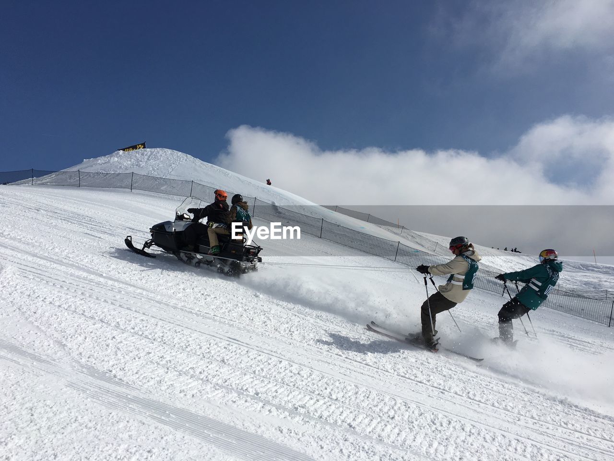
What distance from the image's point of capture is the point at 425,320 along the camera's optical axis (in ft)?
18.3

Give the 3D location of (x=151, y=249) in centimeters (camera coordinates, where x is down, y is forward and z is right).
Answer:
(50, 940, -411)

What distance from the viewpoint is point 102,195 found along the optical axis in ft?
65.7

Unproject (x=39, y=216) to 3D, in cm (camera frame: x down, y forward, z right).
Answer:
(-44, 1149, -865)

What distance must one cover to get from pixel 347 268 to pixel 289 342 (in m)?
7.59

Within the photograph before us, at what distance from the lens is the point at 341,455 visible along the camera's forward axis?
301 cm

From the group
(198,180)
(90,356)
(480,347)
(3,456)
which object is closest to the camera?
(3,456)

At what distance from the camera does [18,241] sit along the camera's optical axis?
8.06 meters

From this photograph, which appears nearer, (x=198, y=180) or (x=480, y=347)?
(x=480, y=347)

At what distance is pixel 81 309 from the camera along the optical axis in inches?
199

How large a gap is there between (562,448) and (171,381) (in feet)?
13.0

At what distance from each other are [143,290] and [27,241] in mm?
4038

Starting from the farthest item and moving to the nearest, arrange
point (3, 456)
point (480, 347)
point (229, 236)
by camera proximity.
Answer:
point (229, 236), point (480, 347), point (3, 456)

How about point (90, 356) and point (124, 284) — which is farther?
point (124, 284)

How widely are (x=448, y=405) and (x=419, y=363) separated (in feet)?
3.17

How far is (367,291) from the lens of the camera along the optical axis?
8383 mm

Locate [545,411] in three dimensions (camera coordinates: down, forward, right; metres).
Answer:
(2.11, 4.15, 2.78)

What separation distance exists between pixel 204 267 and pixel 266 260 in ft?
8.91

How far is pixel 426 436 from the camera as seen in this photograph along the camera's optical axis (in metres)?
3.41

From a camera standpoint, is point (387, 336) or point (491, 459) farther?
point (387, 336)

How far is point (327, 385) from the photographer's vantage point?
13.4 ft

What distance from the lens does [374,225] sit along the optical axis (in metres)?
33.9

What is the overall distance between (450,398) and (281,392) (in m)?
2.02
